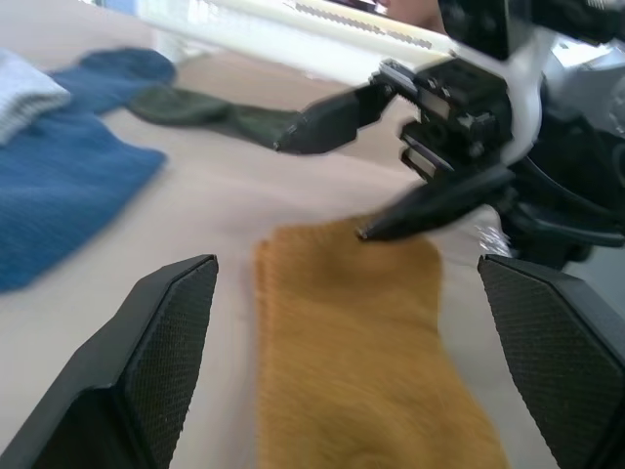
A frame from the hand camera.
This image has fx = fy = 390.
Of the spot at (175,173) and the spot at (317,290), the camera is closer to the spot at (317,290).
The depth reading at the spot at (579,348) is 6 centimeters.
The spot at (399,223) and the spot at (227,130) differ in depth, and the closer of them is the spot at (399,223).
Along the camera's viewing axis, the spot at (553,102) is 20 centimeters out.
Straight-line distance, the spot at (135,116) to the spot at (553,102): 30 centimeters.
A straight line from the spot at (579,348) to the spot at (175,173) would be 24 centimeters long.
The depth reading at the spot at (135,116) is 32 centimeters.
